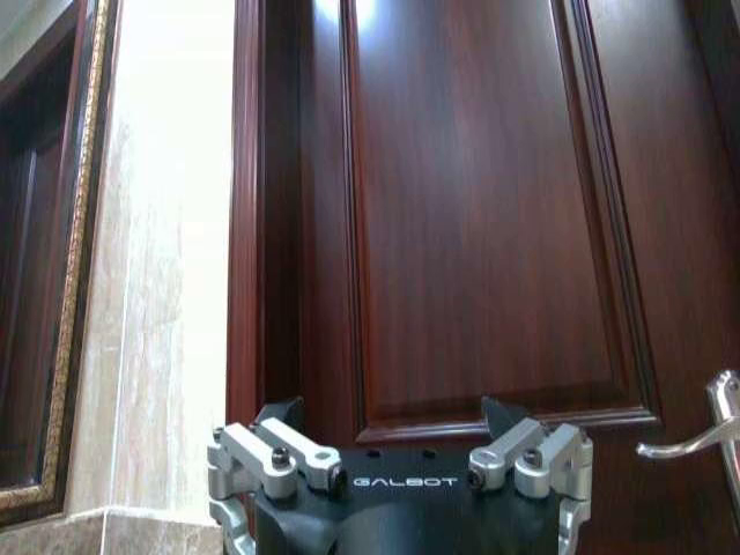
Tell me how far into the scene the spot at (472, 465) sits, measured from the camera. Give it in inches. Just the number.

5.0

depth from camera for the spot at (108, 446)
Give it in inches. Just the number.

32.3

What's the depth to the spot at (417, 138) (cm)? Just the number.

69.9

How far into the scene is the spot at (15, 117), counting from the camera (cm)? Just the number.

154.6

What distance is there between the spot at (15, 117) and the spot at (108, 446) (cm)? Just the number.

139.9

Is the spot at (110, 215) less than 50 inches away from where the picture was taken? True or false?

true

